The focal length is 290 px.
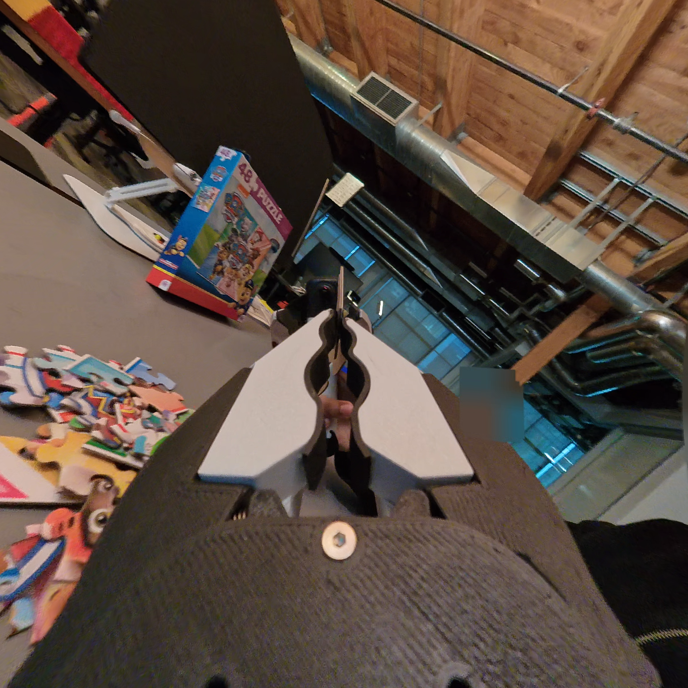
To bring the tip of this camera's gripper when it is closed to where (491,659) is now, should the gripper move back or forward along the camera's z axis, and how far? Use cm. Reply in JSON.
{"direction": "back", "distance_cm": 11.4}

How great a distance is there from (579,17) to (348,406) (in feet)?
10.650

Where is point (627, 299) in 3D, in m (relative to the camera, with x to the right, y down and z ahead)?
(2.343, -0.365, 2.381)

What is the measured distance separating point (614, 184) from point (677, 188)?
39.7 centimetres

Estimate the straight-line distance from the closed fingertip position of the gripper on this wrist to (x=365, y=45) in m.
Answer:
4.540

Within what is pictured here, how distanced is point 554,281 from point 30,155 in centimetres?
372.0

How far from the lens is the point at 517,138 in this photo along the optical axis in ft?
9.627

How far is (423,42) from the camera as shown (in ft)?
9.735

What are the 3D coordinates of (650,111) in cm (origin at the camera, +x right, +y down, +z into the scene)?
(216.9, -164.0, 204.0)

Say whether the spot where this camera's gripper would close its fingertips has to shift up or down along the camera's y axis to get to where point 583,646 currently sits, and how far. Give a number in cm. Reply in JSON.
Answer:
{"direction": "down", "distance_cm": 5.6}

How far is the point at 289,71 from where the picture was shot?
489 millimetres

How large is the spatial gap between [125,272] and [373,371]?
0.398 m

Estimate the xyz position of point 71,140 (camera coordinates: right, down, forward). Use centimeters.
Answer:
(-321.2, -240.1, 340.2)

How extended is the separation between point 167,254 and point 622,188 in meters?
3.663

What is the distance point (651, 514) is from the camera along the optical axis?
227.7 cm

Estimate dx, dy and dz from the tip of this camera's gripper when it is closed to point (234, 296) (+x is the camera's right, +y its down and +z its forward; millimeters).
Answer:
(-188, -67, 341)

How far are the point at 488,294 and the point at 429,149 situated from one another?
268.9 centimetres

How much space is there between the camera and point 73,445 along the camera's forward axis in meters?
0.147

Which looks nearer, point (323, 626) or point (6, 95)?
point (323, 626)

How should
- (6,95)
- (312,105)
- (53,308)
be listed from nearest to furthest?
1. (53,308)
2. (312,105)
3. (6,95)

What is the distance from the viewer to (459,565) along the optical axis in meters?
0.047

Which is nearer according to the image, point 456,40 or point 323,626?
point 323,626

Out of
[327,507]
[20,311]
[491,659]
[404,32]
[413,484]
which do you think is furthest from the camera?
[404,32]

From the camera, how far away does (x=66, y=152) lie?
9.598ft

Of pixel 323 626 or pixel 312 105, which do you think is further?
pixel 312 105

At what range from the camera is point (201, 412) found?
0.080 meters

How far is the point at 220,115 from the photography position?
0.408 metres
